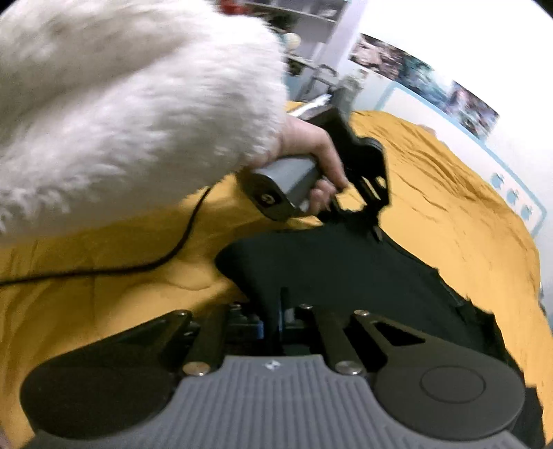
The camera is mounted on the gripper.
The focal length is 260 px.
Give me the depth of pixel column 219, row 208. Approximately 11in
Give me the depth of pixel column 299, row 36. Approximately 73in
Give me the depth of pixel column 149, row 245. Approximately 8in
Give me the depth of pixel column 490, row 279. Approximately 21in
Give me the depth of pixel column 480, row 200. Approximately 46in
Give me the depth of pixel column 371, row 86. Approximately 68in
